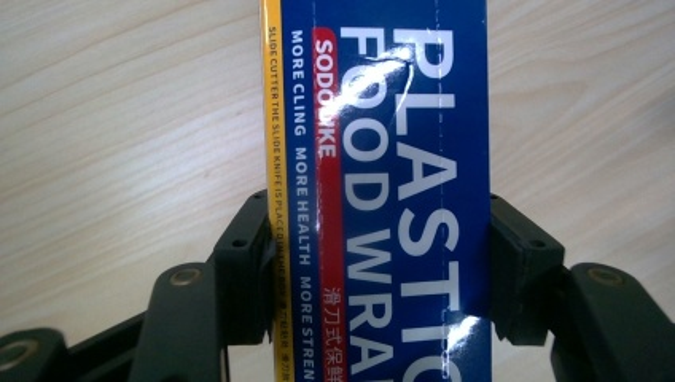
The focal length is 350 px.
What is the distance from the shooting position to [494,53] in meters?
0.201

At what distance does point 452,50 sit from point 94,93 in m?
0.176

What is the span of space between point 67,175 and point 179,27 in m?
0.094

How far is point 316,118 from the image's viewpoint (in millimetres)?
81

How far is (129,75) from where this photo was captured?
17.4 cm

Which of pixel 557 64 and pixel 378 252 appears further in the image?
pixel 557 64

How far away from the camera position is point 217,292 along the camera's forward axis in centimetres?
6.6

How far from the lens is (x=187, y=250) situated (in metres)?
0.184

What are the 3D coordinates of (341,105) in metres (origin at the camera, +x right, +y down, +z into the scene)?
(0.001, -0.020, 0.081)

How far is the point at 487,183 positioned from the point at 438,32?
0.038 meters

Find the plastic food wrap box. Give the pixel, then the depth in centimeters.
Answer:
(381, 191), 8.3 centimeters

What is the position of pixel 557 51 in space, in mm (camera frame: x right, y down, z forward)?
(132, -84, 206)

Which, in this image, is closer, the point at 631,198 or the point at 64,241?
the point at 64,241

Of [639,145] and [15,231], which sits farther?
[639,145]

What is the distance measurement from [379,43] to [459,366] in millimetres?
82

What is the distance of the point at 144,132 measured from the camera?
17.7cm

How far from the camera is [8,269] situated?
173mm

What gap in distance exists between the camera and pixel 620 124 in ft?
0.705
